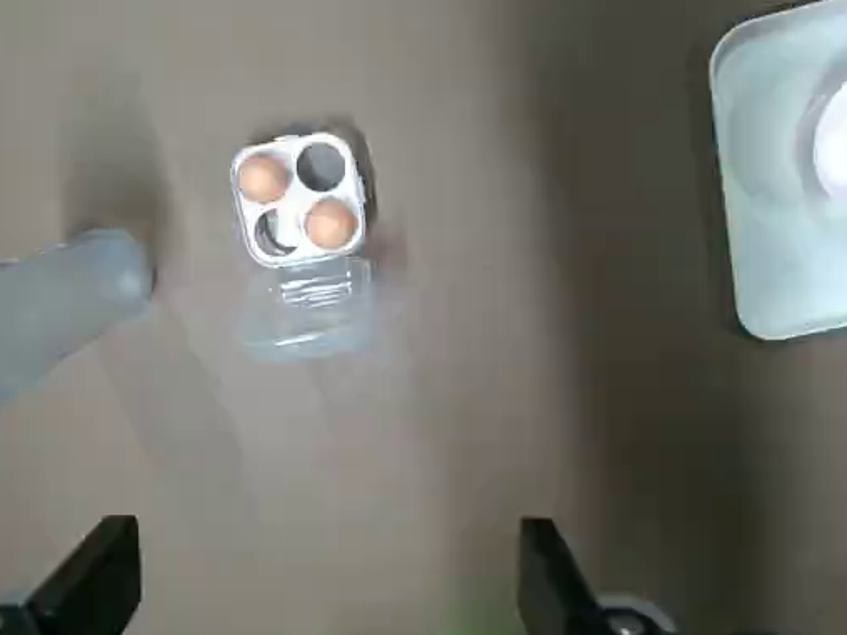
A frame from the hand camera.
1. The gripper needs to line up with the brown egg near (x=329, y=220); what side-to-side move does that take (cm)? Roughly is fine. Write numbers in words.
three centimetres to the left
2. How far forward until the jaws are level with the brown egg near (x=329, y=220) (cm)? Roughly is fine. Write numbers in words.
thirty-eight centimetres
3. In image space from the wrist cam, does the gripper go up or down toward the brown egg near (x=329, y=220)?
up
